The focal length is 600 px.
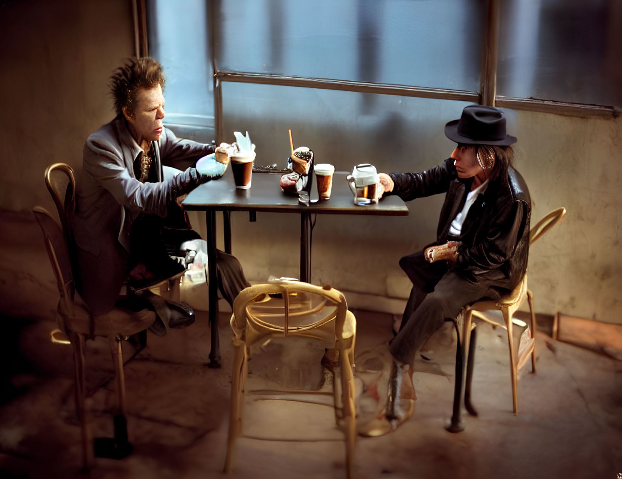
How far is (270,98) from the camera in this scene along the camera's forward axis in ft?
10.5

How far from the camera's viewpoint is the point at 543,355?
3.16m

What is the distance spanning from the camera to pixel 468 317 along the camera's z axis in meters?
2.68

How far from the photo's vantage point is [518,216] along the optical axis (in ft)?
8.36

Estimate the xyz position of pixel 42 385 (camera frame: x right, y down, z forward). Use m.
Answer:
(-1.34, 0.73, 2.97)

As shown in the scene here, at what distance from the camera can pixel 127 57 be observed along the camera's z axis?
306cm

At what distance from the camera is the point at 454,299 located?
8.66ft

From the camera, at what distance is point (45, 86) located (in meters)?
3.08

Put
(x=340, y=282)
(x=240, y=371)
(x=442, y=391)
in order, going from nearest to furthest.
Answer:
1. (x=240, y=371)
2. (x=442, y=391)
3. (x=340, y=282)

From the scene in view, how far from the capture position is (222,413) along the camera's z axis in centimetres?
281

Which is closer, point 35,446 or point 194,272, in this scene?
point 35,446

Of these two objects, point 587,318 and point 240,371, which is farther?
point 587,318

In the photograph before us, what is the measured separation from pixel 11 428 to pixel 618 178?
3.19 meters

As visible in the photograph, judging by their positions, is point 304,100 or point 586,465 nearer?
point 586,465

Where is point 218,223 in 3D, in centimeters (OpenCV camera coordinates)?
(-54, -9, 349)

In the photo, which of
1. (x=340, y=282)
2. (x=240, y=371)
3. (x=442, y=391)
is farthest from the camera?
(x=340, y=282)

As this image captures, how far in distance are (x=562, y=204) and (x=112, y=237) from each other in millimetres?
2309

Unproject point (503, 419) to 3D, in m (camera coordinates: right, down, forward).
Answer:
(0.90, 0.84, 2.77)

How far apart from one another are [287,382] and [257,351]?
0.29 metres

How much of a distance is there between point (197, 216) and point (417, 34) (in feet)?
5.14

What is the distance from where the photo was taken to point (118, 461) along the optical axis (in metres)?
2.61

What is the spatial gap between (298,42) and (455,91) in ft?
2.79

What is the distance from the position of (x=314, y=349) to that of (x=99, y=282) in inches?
46.4
